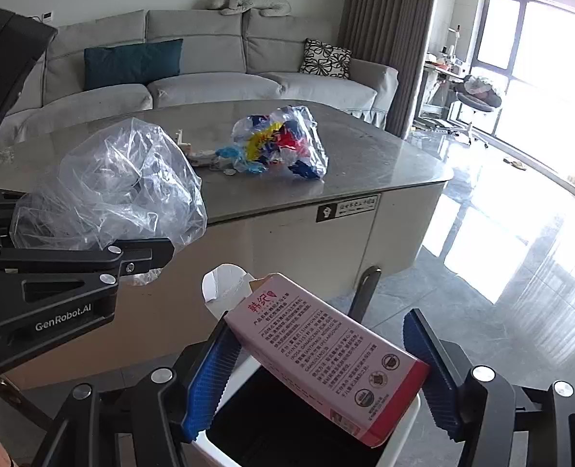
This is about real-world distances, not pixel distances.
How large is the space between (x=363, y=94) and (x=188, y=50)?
1.253 m

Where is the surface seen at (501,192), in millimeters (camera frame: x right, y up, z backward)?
(1510, 314, -1702)

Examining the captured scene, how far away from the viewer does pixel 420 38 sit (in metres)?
1.734

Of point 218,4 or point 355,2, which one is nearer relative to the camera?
point 218,4

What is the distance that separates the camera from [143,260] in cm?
12.4

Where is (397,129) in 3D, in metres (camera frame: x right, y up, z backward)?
(0.876, 0.855, -2.191)

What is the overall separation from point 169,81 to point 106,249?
5.530 ft

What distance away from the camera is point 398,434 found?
0.804 ft

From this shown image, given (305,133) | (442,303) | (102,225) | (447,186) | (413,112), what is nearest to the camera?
(102,225)

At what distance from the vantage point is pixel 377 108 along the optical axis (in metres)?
1.991

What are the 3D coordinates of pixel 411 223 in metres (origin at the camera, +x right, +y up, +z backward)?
(0.244, 0.021, -0.552)

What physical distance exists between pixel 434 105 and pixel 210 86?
117.54 inches

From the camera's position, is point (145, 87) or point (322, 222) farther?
point (145, 87)

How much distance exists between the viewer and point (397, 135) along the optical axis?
2209 mm

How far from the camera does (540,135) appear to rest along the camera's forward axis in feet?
8.018

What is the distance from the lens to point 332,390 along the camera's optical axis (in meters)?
0.074

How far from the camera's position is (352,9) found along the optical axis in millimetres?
2150

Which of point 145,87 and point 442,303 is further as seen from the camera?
point 145,87

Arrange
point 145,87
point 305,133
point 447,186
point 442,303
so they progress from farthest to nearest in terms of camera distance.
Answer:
point 447,186, point 145,87, point 442,303, point 305,133

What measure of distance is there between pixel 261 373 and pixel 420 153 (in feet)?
1.923

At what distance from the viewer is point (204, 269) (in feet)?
1.217

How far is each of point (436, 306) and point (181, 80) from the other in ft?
5.303

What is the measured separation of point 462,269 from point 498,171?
181.6 centimetres
